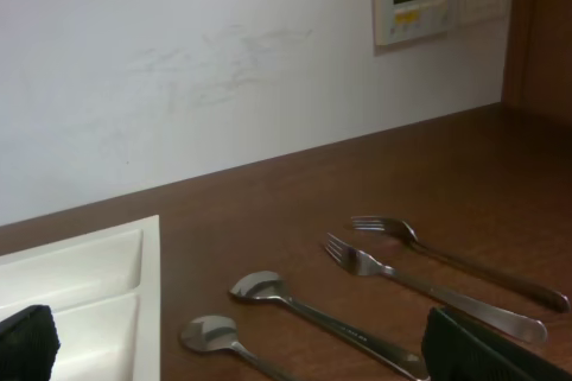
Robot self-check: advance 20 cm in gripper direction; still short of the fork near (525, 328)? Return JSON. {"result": false}
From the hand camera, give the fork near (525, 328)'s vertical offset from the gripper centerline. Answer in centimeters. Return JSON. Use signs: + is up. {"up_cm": -14}
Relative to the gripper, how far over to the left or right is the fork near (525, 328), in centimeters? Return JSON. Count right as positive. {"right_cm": 21}
